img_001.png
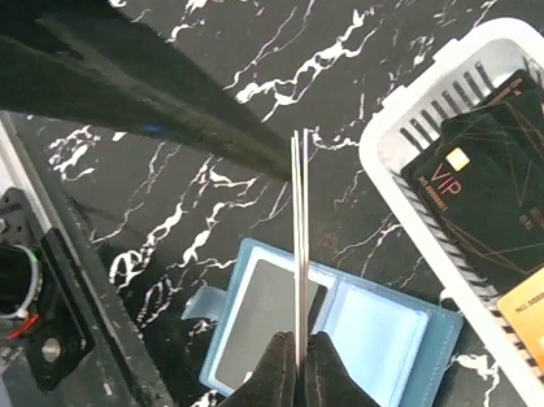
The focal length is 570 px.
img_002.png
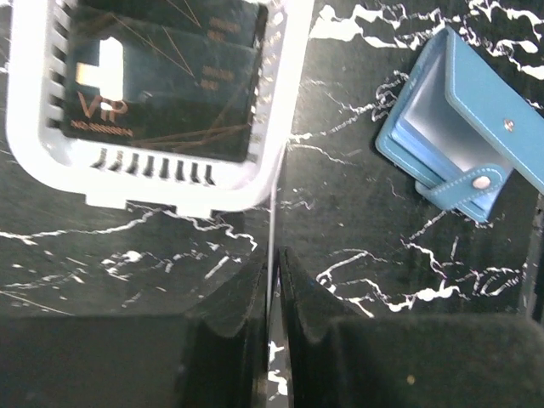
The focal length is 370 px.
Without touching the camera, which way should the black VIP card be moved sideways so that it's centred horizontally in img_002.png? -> right
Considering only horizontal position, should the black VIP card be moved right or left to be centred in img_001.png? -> left
